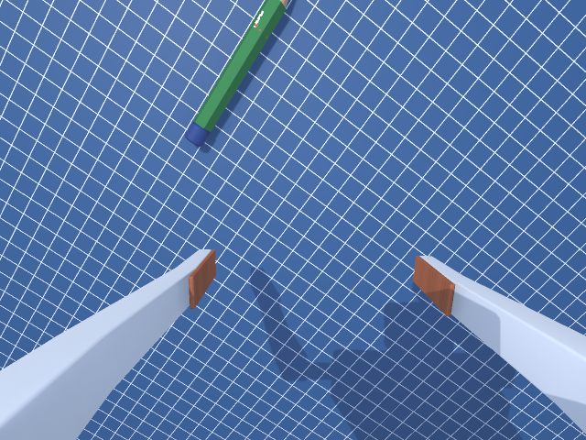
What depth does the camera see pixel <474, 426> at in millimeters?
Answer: 210mm
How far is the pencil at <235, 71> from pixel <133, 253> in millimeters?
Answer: 125mm
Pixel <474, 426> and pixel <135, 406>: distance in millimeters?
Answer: 240mm
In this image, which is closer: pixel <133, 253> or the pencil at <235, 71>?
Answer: The pencil at <235, 71>
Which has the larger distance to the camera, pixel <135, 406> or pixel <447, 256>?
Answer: Pixel <135, 406>
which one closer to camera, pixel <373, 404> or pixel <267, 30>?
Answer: Pixel <267, 30>
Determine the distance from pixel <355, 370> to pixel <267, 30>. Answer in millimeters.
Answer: 210mm
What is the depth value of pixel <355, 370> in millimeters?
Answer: 203mm
